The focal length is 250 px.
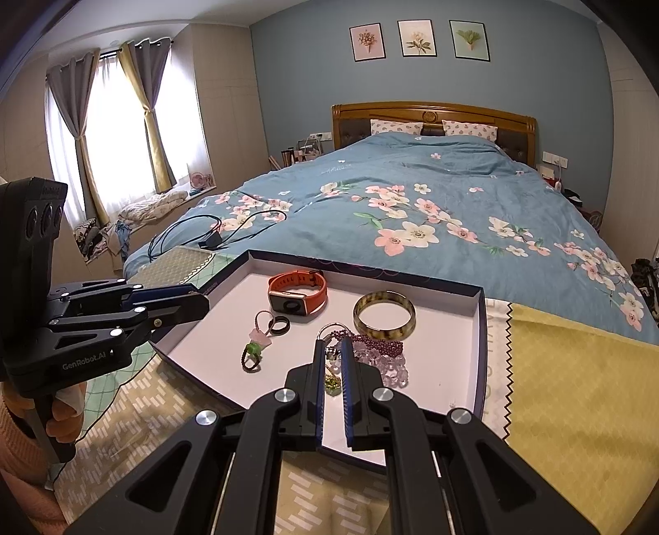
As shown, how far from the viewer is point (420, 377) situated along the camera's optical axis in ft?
0.618

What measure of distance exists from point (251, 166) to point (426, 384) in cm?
286.5

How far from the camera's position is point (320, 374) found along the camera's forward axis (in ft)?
0.310

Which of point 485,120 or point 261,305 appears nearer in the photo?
point 261,305

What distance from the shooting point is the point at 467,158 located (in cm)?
127.1

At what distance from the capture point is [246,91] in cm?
203.9

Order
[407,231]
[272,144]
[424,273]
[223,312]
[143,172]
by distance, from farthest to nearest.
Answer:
[272,144], [143,172], [407,231], [424,273], [223,312]

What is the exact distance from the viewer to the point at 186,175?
7.297 ft

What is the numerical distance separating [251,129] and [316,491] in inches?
117.52

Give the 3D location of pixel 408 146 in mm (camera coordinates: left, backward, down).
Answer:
(-536, -1508, -962)

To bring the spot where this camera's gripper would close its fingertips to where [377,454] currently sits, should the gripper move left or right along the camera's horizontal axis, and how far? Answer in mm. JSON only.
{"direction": "right", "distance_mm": 30}

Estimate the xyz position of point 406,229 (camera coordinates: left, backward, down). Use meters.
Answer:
(-0.164, -0.527, -0.121)

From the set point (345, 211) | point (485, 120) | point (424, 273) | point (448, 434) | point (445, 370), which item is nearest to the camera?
point (448, 434)

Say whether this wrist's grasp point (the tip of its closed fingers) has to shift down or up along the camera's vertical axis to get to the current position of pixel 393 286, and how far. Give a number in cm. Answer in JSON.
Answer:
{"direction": "up", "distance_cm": 3.5}

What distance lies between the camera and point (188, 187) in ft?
7.096

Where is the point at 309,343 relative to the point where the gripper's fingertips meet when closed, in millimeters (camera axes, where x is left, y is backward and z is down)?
(21, -103, 18)

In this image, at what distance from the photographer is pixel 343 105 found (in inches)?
74.53

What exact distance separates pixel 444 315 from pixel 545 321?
120mm

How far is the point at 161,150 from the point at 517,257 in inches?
107.52

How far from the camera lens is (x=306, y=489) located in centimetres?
12.6

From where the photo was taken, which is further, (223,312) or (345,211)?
(345,211)

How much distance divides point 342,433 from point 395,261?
1.124ft

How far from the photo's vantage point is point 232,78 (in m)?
1.826

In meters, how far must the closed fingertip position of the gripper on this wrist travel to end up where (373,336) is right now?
0.104

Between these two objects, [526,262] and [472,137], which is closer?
[526,262]

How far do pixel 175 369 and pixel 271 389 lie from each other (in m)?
0.111

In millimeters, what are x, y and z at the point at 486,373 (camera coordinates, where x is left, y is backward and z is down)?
(-111, -148, 63)
